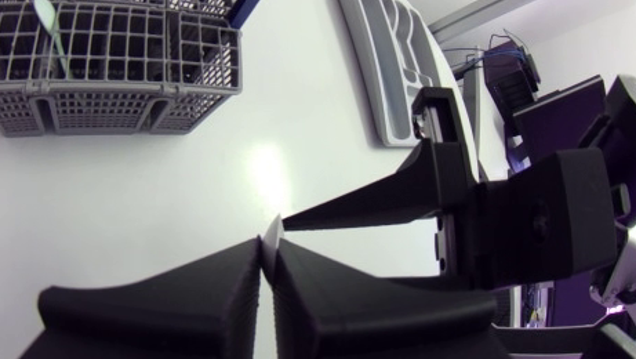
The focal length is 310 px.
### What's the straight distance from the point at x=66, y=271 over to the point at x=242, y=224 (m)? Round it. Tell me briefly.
Around 0.20 meters, point to point.

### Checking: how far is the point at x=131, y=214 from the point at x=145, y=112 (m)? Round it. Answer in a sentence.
My estimate is 0.11 meters.

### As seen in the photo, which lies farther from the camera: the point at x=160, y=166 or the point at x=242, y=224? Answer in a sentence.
The point at x=242, y=224 lies farther out.

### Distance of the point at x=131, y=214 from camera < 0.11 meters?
nope

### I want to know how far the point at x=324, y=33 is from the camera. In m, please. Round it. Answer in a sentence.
It's 0.51 meters away.

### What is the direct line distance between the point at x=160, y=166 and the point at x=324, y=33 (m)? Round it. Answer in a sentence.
That's roughly 0.38 meters.

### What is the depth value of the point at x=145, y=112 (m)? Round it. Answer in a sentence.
I'd estimate 0.22 meters.

